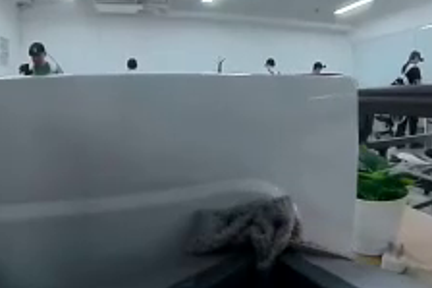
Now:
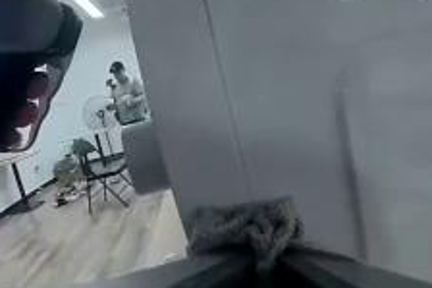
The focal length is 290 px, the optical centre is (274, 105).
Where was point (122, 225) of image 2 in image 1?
hidden
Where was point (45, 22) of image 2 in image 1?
moved
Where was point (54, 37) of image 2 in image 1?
moved
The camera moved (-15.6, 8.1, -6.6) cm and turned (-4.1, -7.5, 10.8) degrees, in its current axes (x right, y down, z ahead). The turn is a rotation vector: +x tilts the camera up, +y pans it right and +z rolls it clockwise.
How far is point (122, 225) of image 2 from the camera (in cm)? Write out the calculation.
Match in image 1: hidden, so can't triangulate
Estimated depth ≈ 235.7 cm
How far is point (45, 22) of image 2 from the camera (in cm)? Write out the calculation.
Match in image 1: it moved, so can't triangulate
Estimated depth ≈ 11.0 cm
